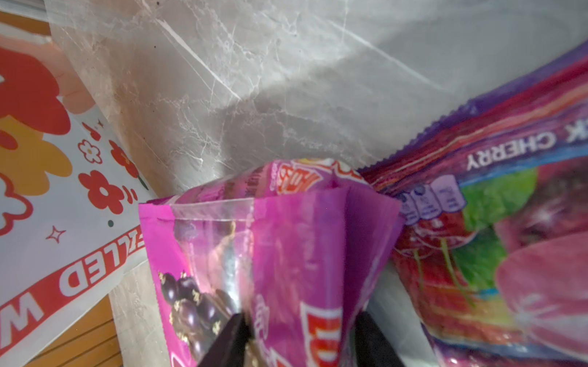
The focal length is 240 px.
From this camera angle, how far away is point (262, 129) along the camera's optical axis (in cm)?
16.6

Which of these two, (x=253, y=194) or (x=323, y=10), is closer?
(x=253, y=194)

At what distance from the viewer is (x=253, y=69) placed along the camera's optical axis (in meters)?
0.163

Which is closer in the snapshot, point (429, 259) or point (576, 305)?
point (576, 305)

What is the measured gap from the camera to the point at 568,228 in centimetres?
6.0

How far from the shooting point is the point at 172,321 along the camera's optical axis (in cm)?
12.8

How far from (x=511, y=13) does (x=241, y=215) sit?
0.375ft

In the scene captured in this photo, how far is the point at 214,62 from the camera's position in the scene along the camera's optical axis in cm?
18.7

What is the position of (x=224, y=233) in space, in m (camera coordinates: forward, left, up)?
(0.092, 0.026, -0.018)

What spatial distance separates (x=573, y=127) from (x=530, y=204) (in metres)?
0.020

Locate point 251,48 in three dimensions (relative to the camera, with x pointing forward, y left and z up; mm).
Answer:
(162, 28, 83)

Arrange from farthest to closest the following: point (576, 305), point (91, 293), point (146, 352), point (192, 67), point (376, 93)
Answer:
point (146, 352) → point (192, 67) → point (91, 293) → point (376, 93) → point (576, 305)

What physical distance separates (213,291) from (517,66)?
0.139 m

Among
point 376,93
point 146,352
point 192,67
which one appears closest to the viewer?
point 376,93

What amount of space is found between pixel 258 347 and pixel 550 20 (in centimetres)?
14.1

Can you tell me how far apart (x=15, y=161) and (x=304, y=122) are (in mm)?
166

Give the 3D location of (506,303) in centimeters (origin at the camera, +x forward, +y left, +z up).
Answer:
(7.1, -6.3, -3.4)

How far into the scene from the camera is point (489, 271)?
0.074 m

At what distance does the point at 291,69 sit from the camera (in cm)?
14.4

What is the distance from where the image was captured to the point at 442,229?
0.278ft

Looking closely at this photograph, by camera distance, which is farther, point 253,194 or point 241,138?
point 241,138

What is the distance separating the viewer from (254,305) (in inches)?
3.29
